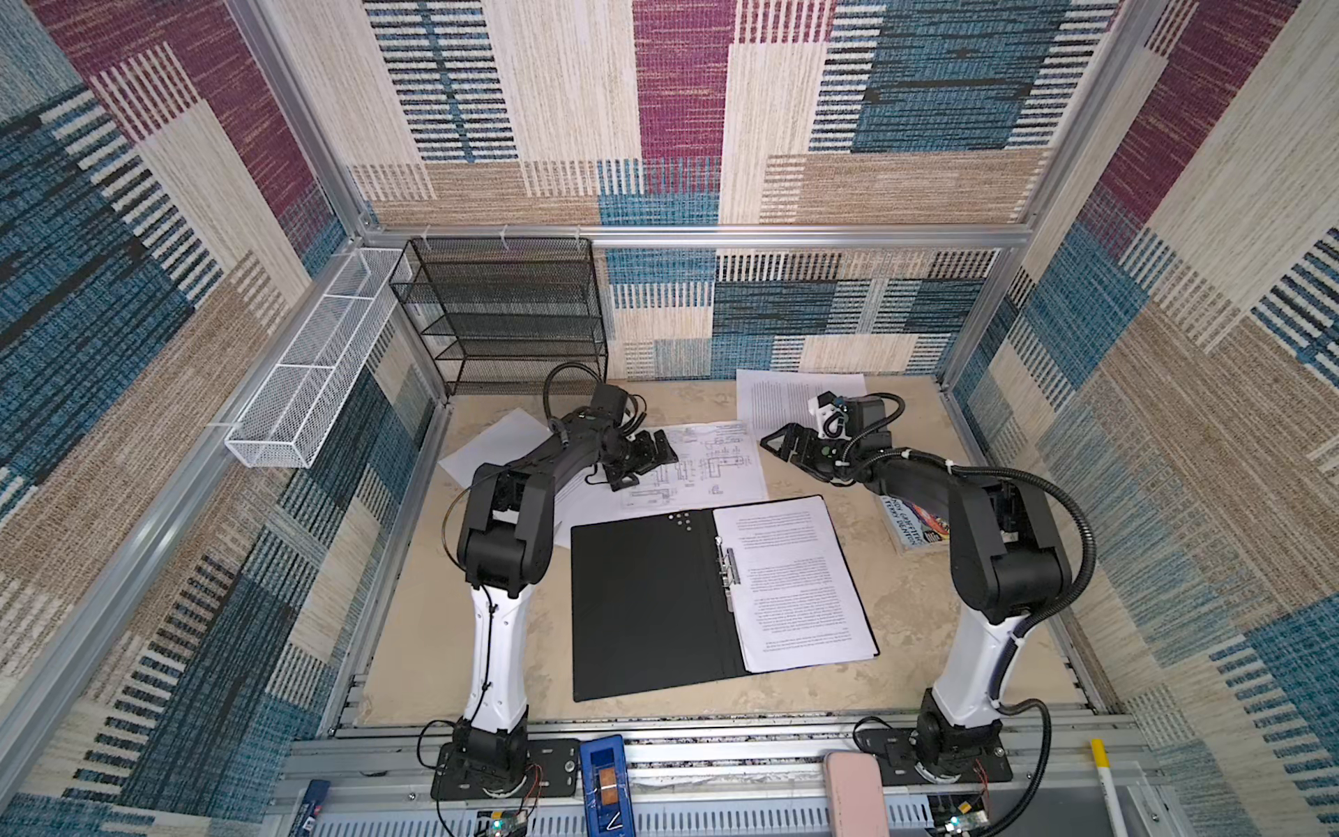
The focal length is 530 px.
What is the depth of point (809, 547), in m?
0.964
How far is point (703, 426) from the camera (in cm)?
114.8
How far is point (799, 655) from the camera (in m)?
0.845
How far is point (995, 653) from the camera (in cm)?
57.5
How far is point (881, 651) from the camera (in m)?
0.850
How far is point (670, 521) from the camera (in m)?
1.003
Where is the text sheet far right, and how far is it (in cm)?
(796, 601), 90.4 cm
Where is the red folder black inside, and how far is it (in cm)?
(617, 623), 87.5 cm
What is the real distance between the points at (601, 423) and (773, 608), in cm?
42.7
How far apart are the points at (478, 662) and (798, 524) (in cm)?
59.6
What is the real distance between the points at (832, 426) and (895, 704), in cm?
44.5
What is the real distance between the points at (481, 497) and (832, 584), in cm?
61.7
